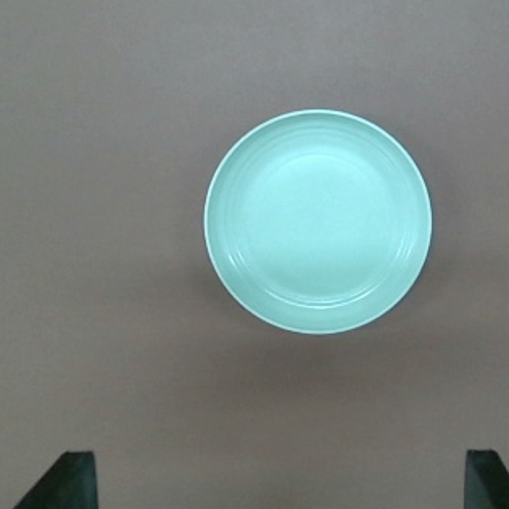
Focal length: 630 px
The breadth of the green plate at column 319, row 208 is about 0.20 metres.
